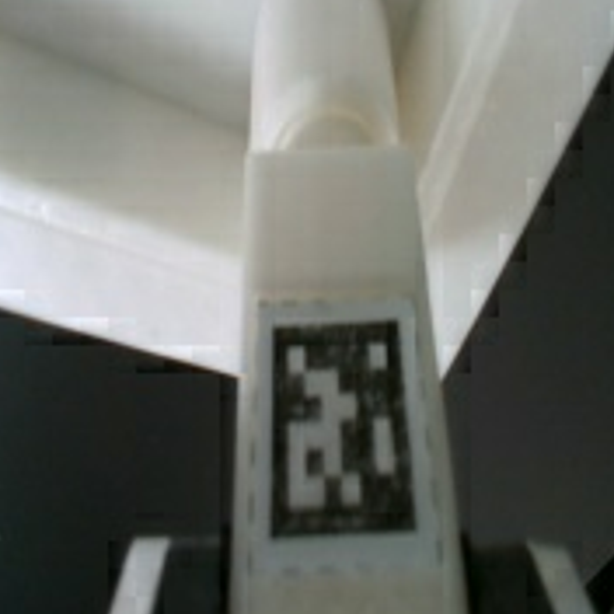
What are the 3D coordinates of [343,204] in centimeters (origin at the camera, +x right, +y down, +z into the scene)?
(0.6, -0.9, 8.7)

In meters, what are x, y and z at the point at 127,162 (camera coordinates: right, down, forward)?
(-0.040, -0.018, 0.124)

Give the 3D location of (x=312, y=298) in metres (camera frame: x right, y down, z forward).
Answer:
(0.001, -0.001, 0.076)

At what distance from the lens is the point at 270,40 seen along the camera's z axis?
11.5 centimetres

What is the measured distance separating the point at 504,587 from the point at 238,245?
0.237 ft

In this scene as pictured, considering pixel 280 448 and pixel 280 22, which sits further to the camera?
pixel 280 22

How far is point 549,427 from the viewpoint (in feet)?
0.696

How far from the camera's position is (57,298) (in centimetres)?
13.0

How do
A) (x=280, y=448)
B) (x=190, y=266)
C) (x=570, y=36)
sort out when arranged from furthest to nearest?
(x=190, y=266)
(x=570, y=36)
(x=280, y=448)

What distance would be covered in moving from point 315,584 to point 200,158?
82 millimetres

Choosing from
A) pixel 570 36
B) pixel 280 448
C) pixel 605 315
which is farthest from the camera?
pixel 605 315

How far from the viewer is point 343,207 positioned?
3.42 inches

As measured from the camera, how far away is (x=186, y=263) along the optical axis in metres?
0.125

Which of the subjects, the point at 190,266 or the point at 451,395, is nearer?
the point at 190,266

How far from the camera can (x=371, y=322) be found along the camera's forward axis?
75 millimetres

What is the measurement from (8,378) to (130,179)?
10.1 centimetres

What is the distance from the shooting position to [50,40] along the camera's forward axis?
127 millimetres

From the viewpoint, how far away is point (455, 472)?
0.226 metres

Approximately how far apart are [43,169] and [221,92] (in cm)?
4.1

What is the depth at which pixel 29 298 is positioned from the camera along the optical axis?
0.130 metres

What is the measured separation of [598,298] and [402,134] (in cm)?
9.0

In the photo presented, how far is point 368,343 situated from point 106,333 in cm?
8.5

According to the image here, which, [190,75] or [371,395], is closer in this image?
[371,395]
